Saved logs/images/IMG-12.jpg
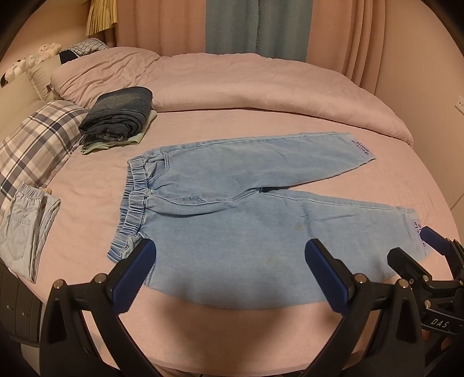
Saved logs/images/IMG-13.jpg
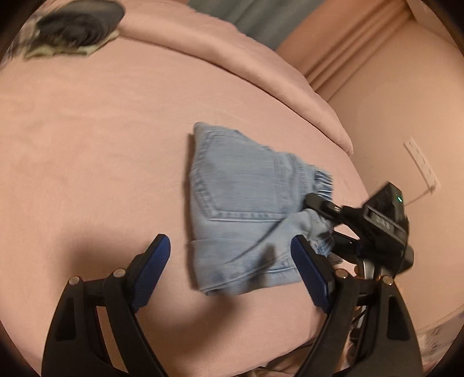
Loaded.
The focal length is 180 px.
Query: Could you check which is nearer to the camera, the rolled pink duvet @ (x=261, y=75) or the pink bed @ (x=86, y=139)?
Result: The pink bed
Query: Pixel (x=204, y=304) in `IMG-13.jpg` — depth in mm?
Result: About 124 mm
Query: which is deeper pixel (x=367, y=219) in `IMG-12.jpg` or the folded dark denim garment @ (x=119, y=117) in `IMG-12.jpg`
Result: The folded dark denim garment @ (x=119, y=117) in `IMG-12.jpg`
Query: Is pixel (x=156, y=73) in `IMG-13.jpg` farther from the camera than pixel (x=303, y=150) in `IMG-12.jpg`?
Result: No
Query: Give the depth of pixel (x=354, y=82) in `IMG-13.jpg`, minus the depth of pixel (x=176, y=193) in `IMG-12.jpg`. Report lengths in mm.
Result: 727 mm
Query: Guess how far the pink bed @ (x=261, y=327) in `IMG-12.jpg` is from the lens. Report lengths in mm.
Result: About 173 mm
